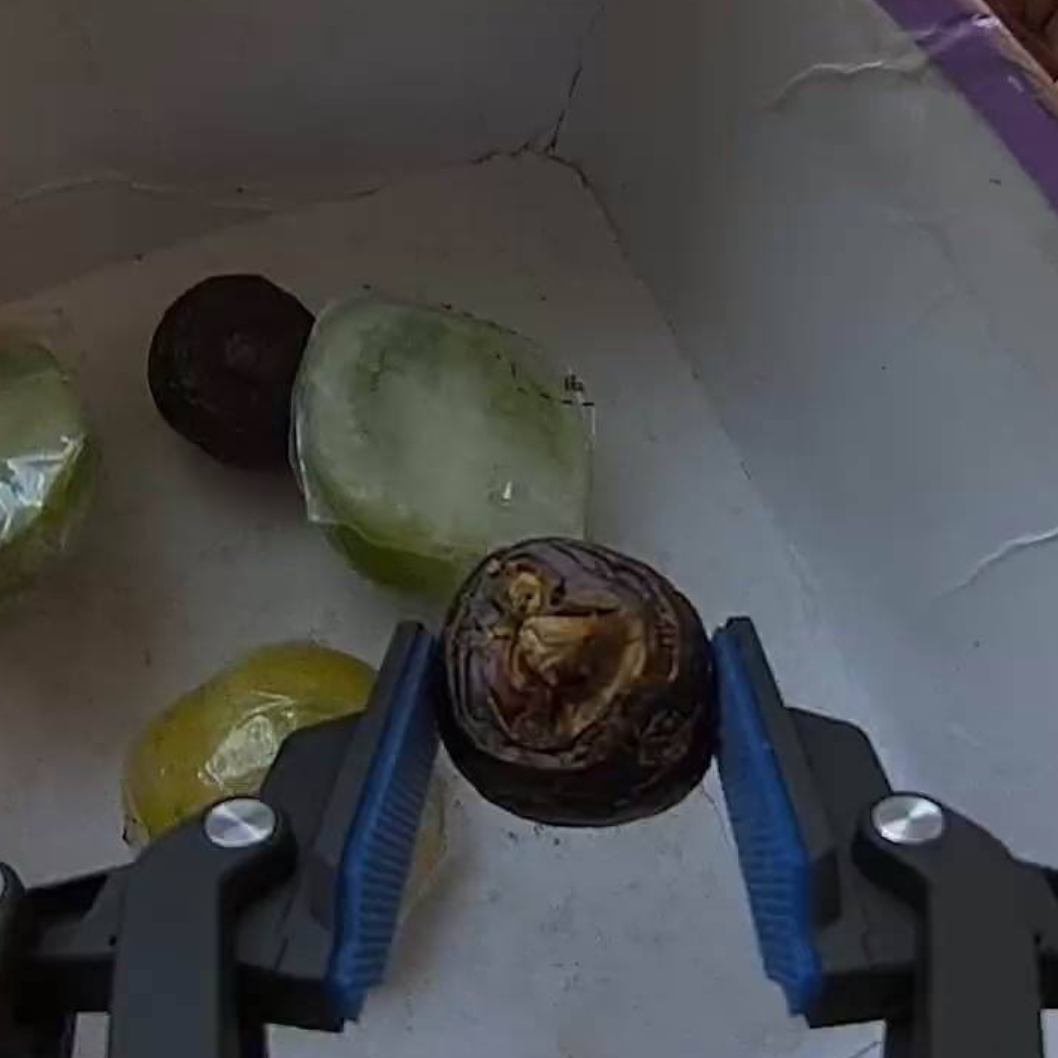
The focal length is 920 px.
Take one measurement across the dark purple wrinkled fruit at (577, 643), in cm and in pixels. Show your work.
Real size: about 3.7 cm
Endpoints: (577, 540), (577, 827)
Size in the image = 827 - 540 = 287 px
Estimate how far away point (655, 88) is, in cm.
19.8
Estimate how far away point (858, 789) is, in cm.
8.6
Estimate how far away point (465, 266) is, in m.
0.221
